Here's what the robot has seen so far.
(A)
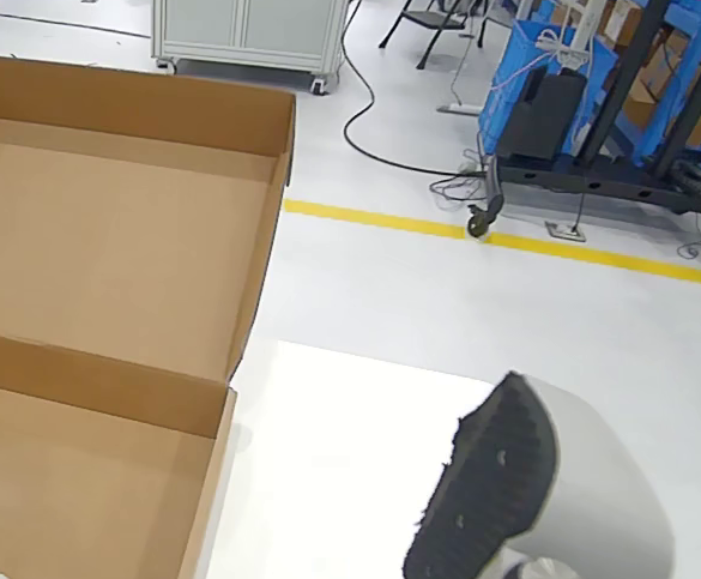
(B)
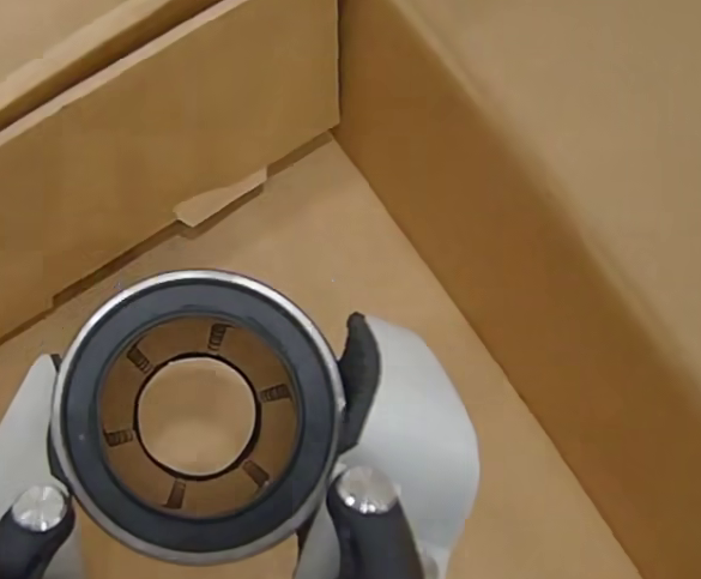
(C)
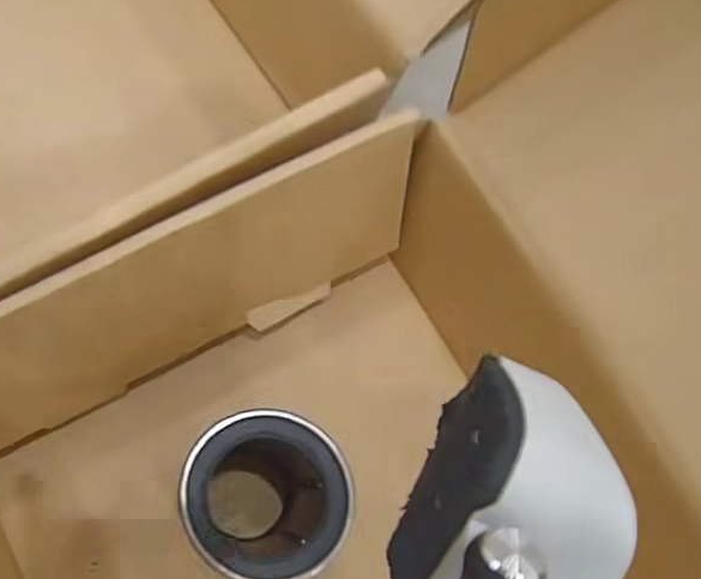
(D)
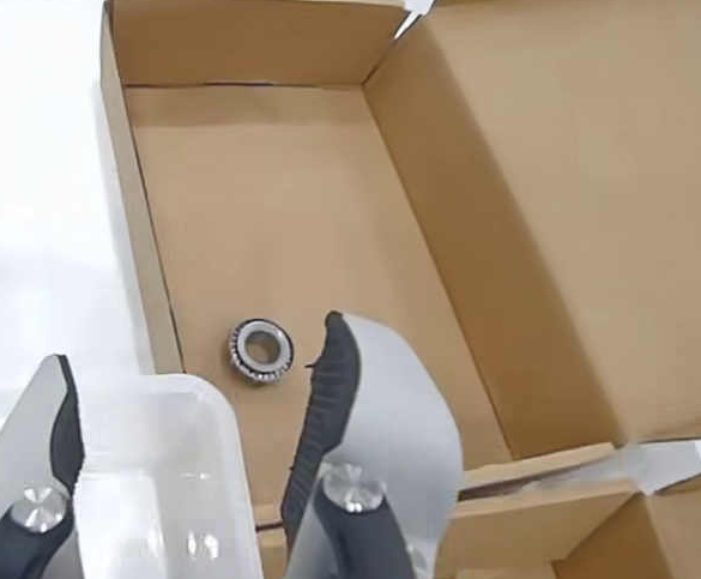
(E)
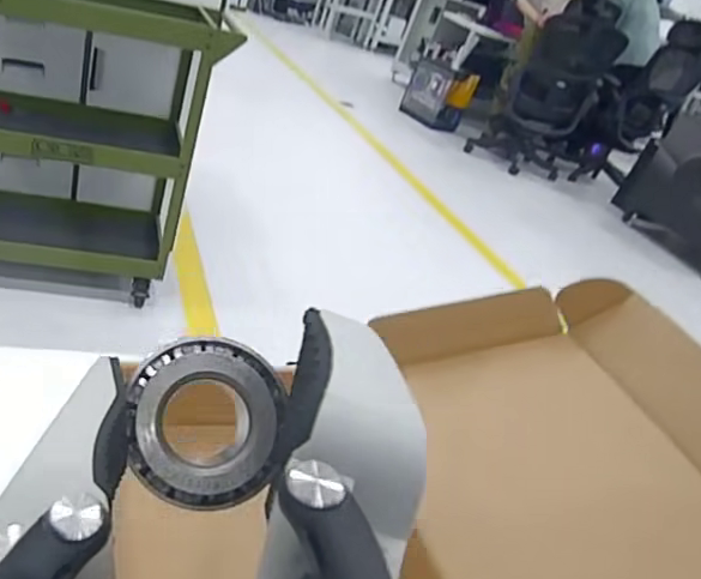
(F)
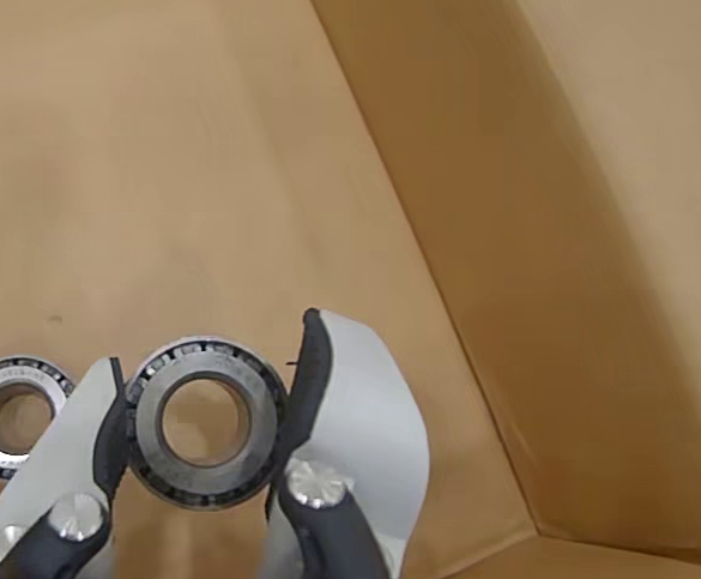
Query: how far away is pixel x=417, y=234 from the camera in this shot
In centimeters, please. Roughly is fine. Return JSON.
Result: {"value_cm": 21}
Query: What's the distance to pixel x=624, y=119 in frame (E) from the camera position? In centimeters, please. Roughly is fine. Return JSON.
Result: {"value_cm": 403}
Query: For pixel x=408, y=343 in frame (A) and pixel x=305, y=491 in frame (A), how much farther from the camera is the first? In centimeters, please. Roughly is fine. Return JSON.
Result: {"value_cm": 116}
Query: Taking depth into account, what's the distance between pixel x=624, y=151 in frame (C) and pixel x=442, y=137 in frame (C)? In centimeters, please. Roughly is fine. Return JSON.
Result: {"value_cm": 5}
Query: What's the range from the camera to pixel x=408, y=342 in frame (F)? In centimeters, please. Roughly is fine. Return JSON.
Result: {"value_cm": 20}
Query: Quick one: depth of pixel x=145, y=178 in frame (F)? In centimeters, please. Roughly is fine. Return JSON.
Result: {"value_cm": 19}
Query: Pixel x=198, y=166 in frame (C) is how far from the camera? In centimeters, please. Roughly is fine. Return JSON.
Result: {"value_cm": 19}
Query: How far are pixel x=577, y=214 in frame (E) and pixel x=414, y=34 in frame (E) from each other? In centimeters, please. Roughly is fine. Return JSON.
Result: {"value_cm": 216}
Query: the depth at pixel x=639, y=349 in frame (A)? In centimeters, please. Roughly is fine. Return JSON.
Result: {"value_cm": 180}
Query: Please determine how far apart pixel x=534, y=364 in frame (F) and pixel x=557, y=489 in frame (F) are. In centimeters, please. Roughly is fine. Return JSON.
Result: {"value_cm": 4}
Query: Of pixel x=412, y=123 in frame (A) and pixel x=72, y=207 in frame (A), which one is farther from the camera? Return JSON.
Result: {"value": "pixel x=412, y=123 in frame (A)"}
